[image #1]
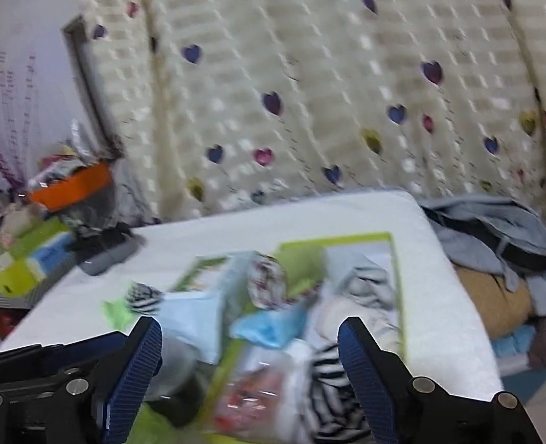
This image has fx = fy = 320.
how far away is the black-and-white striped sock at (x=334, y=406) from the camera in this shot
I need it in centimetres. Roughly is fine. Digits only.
17
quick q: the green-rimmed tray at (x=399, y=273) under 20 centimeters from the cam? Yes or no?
No.
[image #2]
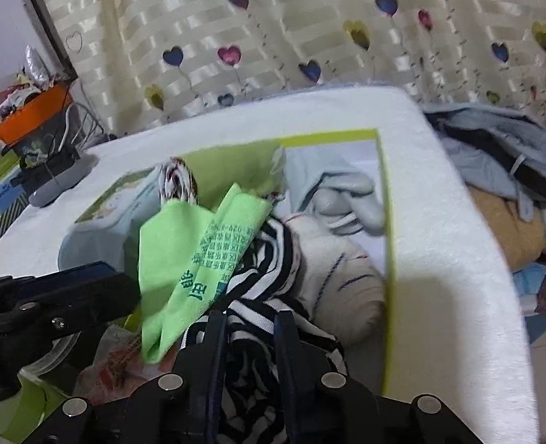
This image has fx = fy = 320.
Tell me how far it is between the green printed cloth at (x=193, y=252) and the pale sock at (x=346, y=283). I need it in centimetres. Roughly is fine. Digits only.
8
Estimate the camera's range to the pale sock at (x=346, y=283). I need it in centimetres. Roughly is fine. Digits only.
14
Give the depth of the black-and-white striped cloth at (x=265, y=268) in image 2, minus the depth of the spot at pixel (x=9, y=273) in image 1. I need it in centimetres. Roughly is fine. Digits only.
-43
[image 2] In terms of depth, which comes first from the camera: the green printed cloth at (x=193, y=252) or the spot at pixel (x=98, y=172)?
green printed cloth at (x=193, y=252)
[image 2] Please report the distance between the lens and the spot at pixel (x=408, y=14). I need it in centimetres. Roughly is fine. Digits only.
50
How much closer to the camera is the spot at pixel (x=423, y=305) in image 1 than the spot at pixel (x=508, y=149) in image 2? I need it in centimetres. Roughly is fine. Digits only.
11
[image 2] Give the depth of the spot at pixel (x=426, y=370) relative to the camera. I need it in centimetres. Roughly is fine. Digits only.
14
